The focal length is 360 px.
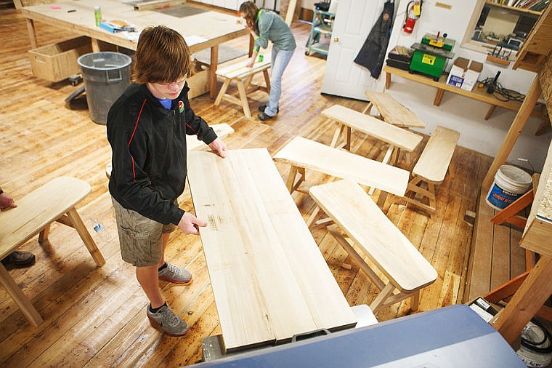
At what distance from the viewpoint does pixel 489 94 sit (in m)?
3.76

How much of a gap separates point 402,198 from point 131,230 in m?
2.51

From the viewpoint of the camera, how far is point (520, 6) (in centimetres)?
408

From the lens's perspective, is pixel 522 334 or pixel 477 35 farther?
pixel 477 35

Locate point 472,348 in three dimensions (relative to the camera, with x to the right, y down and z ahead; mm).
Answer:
(454, 380, 843)

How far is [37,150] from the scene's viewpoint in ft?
10.7

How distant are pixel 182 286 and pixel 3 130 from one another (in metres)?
2.61

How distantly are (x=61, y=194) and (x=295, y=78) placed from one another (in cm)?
421

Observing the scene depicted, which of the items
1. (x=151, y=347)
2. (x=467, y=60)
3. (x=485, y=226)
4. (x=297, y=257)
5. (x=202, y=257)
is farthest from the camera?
(x=467, y=60)

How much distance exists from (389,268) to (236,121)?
2784 millimetres

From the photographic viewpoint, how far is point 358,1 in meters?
4.55

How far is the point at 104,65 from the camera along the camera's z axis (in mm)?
3855

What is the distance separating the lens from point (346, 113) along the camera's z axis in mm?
3611

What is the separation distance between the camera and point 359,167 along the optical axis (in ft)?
9.06

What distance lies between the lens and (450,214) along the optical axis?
130 inches

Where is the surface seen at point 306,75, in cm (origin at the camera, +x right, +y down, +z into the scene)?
(48, -172, 578)

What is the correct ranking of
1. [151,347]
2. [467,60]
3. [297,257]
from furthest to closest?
[467,60] → [151,347] → [297,257]

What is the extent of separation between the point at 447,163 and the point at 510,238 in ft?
2.47

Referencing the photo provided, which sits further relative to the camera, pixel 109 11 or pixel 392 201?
pixel 109 11

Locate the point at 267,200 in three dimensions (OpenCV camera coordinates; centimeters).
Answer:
(-4, 8, 175)

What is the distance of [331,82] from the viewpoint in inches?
202

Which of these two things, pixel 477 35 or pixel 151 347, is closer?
pixel 151 347

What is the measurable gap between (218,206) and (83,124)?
279 cm
